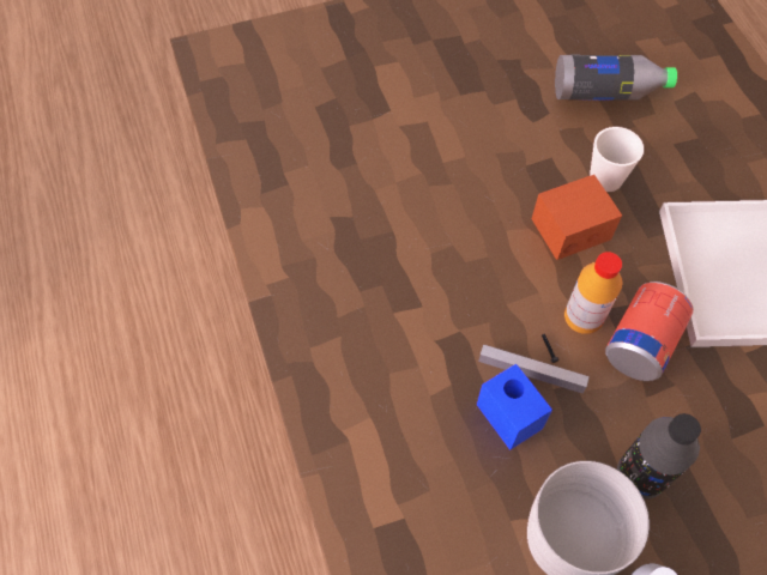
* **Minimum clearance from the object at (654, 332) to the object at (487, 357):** 1.5 inches
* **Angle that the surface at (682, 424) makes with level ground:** 0°
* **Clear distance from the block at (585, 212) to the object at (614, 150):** 0.8 inches
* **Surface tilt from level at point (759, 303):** 0°
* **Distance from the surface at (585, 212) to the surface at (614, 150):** 5.7 inches
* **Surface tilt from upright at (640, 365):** 0°
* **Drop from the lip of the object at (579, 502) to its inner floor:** 3.9 inches
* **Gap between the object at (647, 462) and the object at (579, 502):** 1.2 inches
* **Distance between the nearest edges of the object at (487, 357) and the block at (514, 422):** 0.7 inches
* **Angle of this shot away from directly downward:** 29°
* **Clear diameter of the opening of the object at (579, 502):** 4.5 inches
